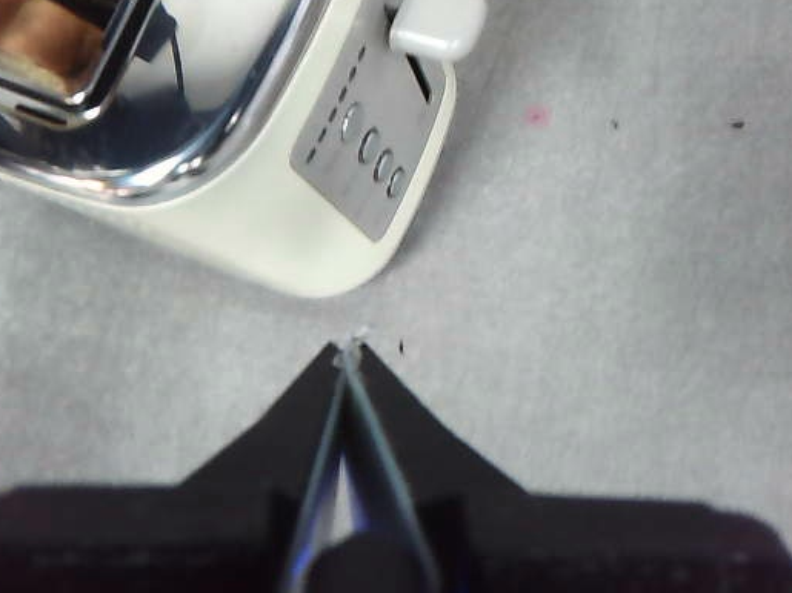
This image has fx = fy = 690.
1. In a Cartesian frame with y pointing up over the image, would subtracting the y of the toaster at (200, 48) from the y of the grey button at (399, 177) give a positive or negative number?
Negative
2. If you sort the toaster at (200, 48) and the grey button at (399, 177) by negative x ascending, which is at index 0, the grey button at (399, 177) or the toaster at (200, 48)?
The grey button
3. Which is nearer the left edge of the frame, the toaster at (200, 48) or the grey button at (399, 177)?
The toaster
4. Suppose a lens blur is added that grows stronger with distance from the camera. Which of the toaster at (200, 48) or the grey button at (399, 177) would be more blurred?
The grey button
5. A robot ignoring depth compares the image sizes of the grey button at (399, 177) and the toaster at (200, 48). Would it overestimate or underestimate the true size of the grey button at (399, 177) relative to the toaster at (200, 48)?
Underestimate
